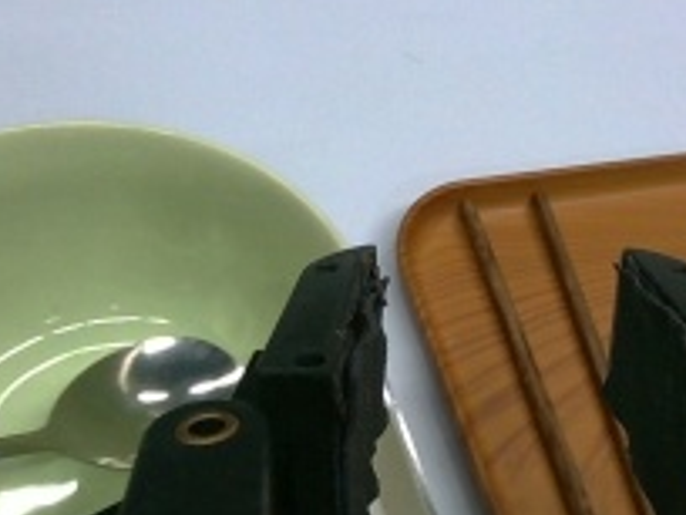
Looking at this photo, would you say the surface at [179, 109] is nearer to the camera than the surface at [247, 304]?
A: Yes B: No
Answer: B
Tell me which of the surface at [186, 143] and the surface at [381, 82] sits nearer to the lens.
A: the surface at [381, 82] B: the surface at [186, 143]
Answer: B
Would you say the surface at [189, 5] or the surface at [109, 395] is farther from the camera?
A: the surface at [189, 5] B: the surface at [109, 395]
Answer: A
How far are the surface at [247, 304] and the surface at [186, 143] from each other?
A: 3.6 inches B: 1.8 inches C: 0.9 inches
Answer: B
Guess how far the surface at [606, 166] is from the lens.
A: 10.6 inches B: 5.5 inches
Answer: A
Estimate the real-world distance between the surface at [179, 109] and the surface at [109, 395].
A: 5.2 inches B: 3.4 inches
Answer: A
